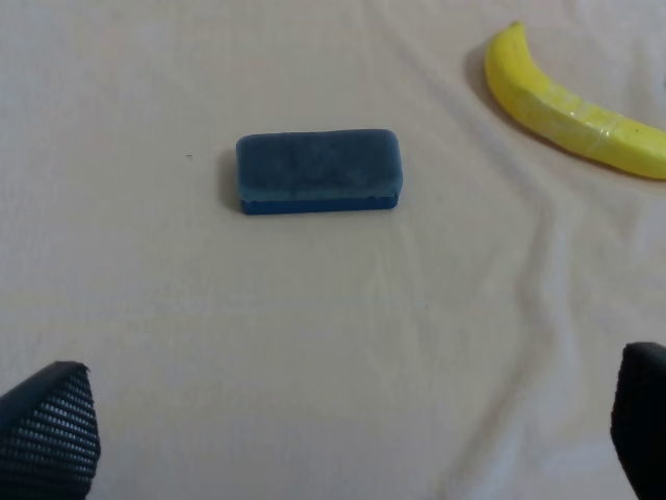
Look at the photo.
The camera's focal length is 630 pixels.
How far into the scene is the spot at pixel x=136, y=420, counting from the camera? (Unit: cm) I'd say 36.5 centimeters.
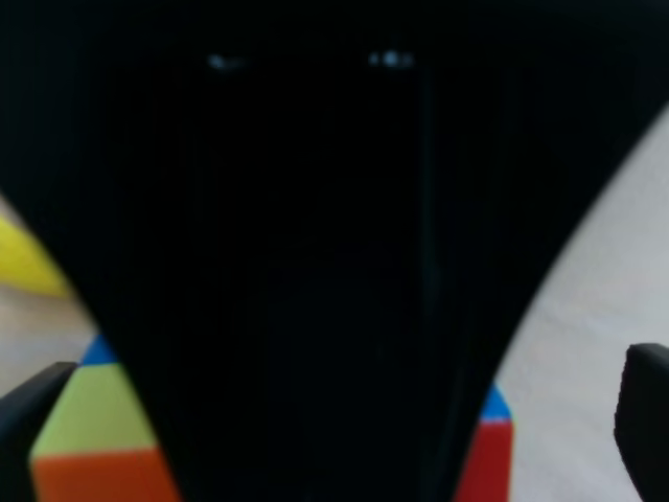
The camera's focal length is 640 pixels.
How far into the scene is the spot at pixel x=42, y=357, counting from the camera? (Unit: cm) I'd say 38.6 centimeters.
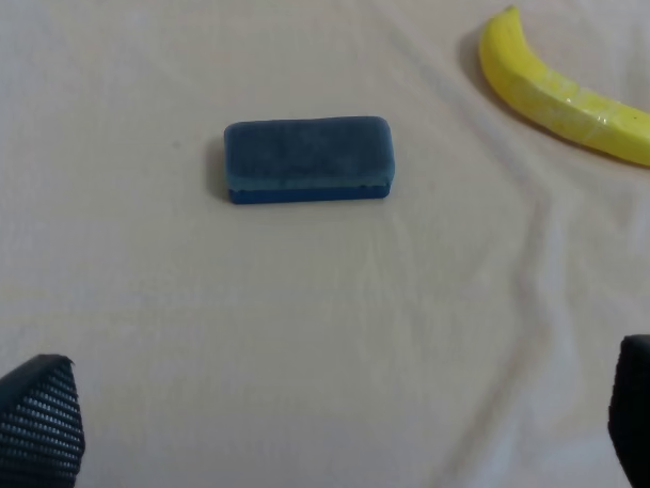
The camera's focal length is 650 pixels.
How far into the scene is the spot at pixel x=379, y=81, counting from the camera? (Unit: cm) I'd say 50.9 centimeters.
